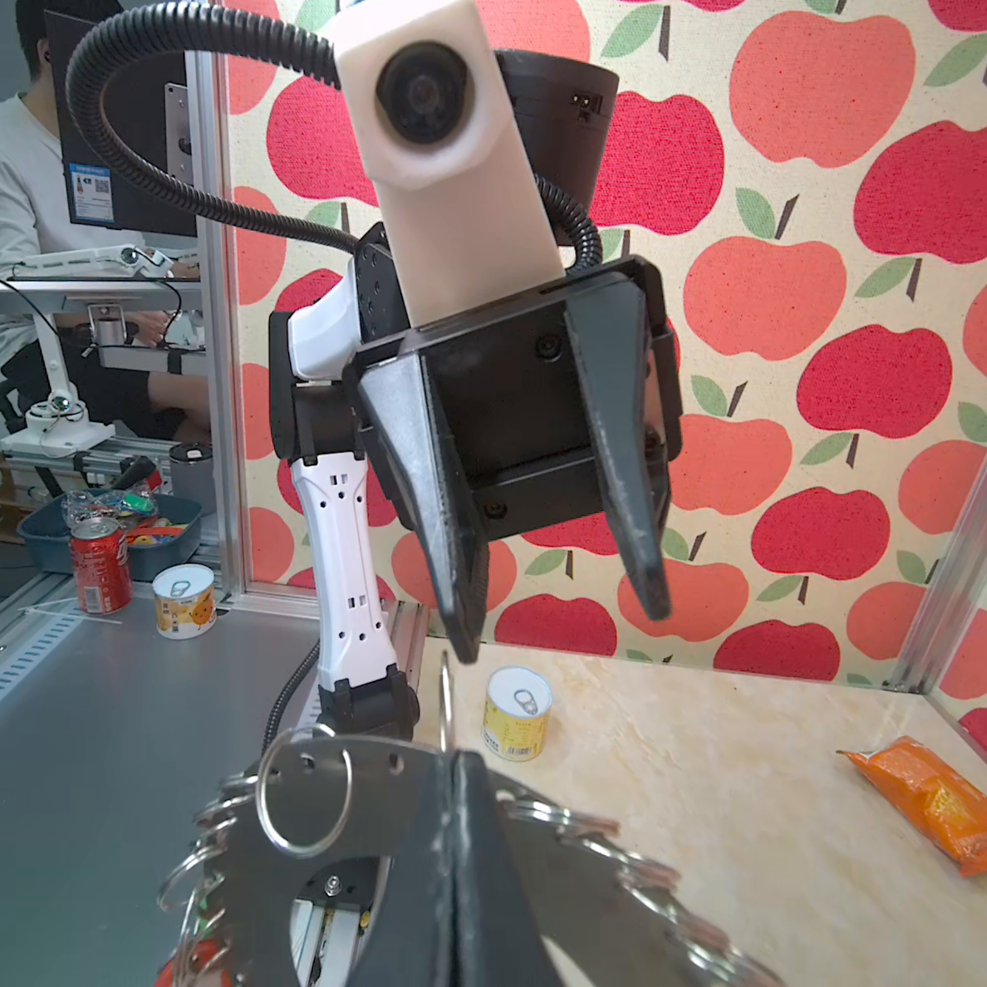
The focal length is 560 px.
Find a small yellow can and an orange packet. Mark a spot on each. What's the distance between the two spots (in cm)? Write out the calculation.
Small yellow can: pixel (517, 690), depth ~ 63.9 cm
Orange packet: pixel (954, 815), depth ~ 56.0 cm
Gap across the image ~ 43.7 cm
Depth gap = 63.9 - 56.0 = 7.9 cm
Total distance = sqrt(gap across the image**2 + depth gap**2) = sqrt(43.7**2 + 7.9**2) = 44.4 cm
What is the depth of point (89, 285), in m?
0.785
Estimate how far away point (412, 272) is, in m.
0.167
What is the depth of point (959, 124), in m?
0.605
